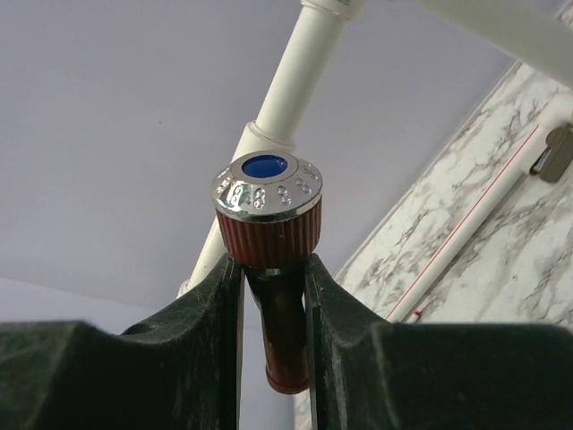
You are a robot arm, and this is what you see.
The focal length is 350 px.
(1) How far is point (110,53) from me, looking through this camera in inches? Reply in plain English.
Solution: 20.7 in.
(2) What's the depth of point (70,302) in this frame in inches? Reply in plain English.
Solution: About 34.5 in.
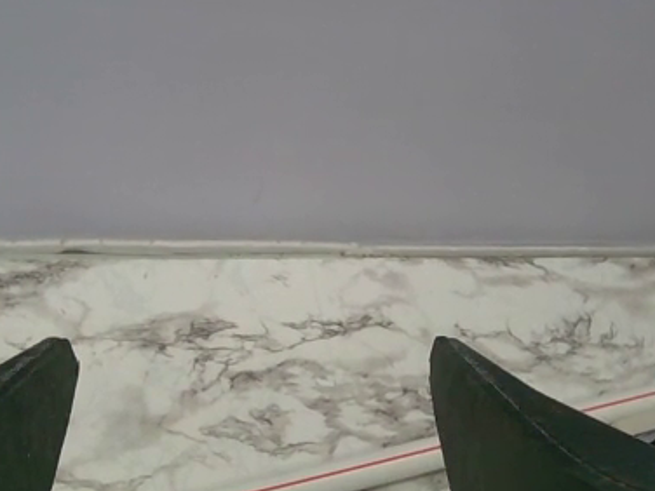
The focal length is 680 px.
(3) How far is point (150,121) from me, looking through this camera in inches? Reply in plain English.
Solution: 19.8 in.
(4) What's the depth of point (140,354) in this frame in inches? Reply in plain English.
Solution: About 21.2 in.
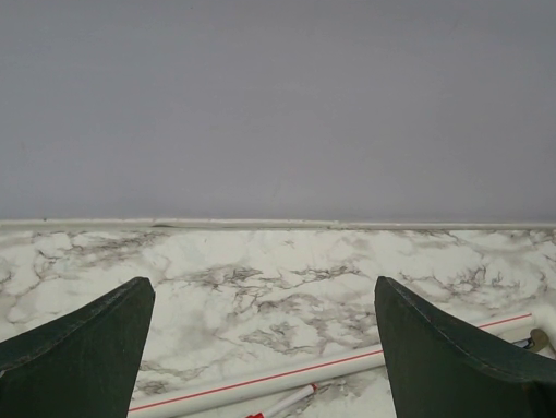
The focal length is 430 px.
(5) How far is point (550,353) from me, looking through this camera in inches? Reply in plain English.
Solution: 22.4 in.
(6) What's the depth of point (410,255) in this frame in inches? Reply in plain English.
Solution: About 25.3 in.
